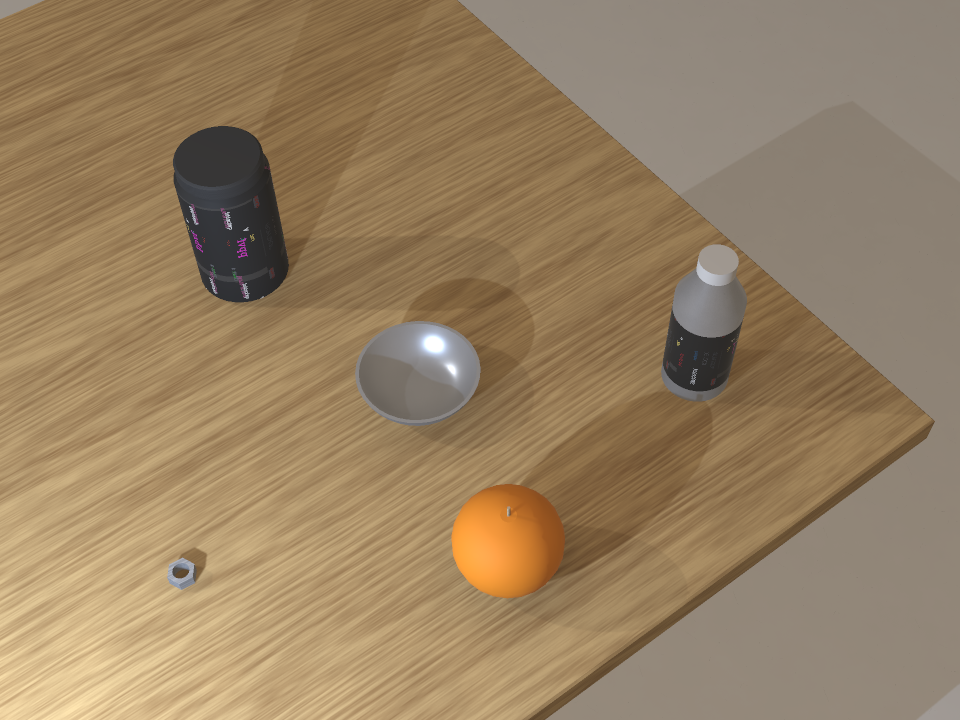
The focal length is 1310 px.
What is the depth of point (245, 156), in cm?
105.8
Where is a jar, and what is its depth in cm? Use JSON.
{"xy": [231, 213], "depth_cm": 105.9}
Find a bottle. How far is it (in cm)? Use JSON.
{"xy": [704, 326], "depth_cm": 100.9}
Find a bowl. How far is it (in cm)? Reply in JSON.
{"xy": [417, 373], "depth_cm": 110.5}
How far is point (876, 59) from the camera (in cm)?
227.4
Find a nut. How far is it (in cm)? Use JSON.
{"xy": [178, 567], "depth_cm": 100.1}
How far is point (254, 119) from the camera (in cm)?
129.2
